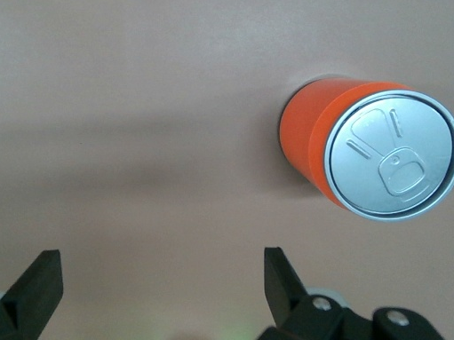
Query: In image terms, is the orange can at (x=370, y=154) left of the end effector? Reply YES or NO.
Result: NO
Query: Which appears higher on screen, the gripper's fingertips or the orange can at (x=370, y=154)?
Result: the orange can at (x=370, y=154)
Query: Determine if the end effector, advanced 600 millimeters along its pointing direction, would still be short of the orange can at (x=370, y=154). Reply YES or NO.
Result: NO
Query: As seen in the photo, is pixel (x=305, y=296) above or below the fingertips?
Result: below
